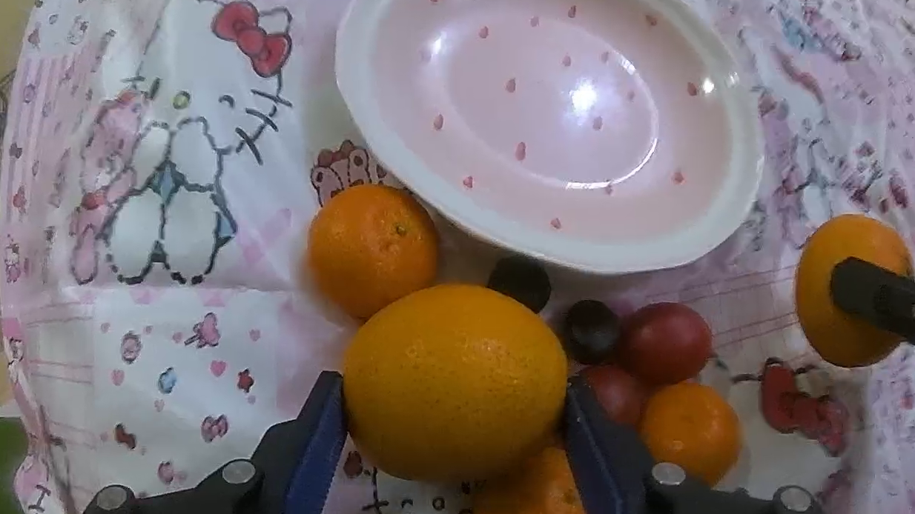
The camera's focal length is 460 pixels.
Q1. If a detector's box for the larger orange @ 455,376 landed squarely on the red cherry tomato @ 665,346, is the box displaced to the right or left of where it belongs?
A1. Right

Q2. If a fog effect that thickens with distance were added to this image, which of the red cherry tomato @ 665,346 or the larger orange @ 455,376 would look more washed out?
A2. The red cherry tomato

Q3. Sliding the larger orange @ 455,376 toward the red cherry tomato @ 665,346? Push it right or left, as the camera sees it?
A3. Right

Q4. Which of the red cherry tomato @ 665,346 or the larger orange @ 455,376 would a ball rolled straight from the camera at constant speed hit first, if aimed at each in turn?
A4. The larger orange

